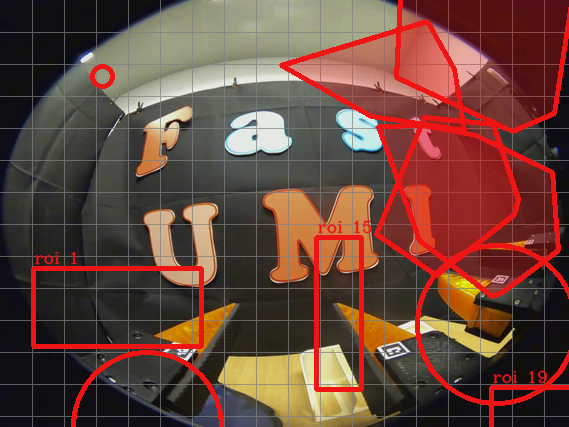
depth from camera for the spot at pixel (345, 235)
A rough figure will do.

21 inches

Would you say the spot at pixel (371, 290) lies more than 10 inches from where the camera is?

yes

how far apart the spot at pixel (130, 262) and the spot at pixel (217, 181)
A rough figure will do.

20 inches

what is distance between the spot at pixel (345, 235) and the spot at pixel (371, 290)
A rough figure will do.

10 inches

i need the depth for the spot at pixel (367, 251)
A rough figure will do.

21 inches

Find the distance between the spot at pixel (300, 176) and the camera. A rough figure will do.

23 inches

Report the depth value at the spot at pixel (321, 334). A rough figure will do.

21 inches

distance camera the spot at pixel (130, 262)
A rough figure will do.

21 inches

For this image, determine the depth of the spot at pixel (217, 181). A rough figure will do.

23 inches

